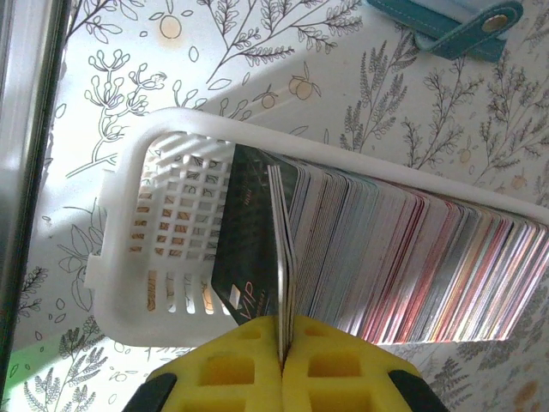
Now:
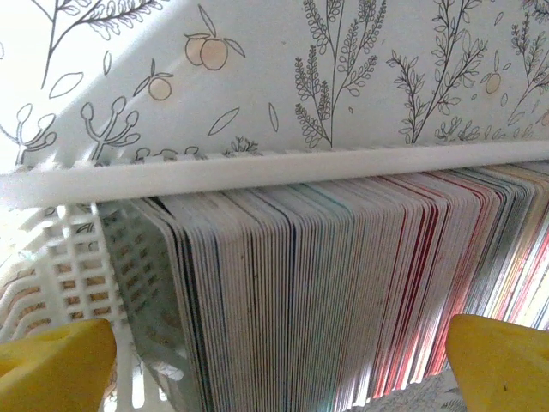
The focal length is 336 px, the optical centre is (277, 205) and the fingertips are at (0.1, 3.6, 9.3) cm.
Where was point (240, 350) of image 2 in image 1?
[299, 255]
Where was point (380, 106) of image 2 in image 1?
[392, 150]
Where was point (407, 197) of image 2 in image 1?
[408, 193]
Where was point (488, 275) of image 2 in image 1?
[447, 269]
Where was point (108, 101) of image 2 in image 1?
[237, 100]
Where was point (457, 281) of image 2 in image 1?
[427, 265]
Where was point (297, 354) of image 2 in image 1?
[325, 277]
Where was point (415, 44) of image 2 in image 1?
[420, 116]
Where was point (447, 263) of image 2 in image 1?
[423, 245]
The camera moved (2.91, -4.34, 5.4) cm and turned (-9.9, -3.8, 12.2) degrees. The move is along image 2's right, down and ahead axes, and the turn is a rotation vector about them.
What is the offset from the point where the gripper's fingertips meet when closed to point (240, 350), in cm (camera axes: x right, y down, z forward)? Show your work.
In image 1: (299, 255)
Lens distortion: small
With the camera's turn undone = (299, 255) rotated by (9.9, 3.8, -12.2) degrees = (325, 189)
Parallax in y = 189 - 350 = -161 px
Pixels from centre = 189 - 205 = -16 px
Depth = (focal length * move down - pixels from centre * move ahead) / parallax = (336 * (-4.34) - (-16) * 5.4) / (-161) = (-1458.24 - (-86.4)) / (-161) = -1371.84 / (-161) = 8.5 cm
Right of the camera = (x - centre x) * depth / focal length = (240 - 277) * 8.5 / 336 = -0.9 cm
Down from the camera = (y - centre y) * depth / focal length = (350 - 205) * 8.5 / 336 = 3.7 cm
Offset = (right, down, depth) - fingertips = (-0.9, 3.7, 8.5) - (0.1, 3.6, 9.3) = (-1.0, 0.1, -0.8) cm
If I closed now, would that point be between the fingertips? yes
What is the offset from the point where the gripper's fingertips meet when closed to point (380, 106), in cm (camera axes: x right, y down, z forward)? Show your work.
In image 1: (392, 150)
Lens distortion: small
With the camera's turn undone = (392, 150) rotated by (9.9, 3.8, -12.2) degrees = (402, 58)
Parallax in y = 58 - 106 = -48 px
Pixels from centre = 58 - 205 = -147 px
Depth = (focal length * move down - pixels from centre * move ahead) / parallax = (336 * (-4.34) - (-147) * 5.4) / (-48) = (-1458.24 - (-793.8)) / (-48) = -664.44 / (-48) = 13.8 cm
Right of the camera = (x - centre x) * depth / focal length = (380 - 277) * 13.8 / 336 = 4.2 cm
Down from the camera = (y - centre y) * depth / focal length = (106 - 205) * 13.8 / 336 = -4.1 cm
Offset = (right, down, depth) - fingertips = (4.2, -4.1, 13.8) - (0.1, 3.6, 9.3) = (4.1, -7.7, 4.5) cm
If I closed now, would that point be between the fingertips? no
